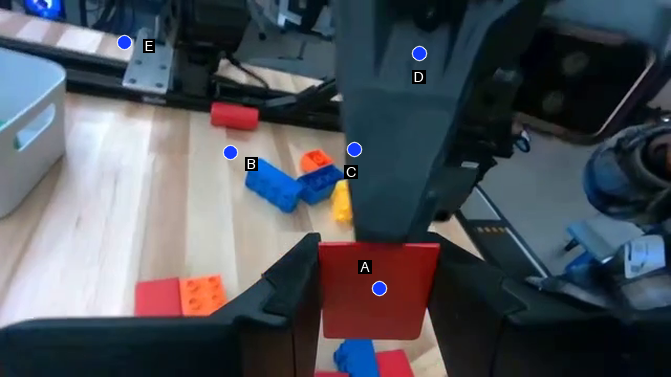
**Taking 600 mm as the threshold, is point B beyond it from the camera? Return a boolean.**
false

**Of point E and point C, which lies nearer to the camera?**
point C

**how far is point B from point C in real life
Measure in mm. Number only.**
383

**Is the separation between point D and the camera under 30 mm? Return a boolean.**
false

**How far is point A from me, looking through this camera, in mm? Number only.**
94

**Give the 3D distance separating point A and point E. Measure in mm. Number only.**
627

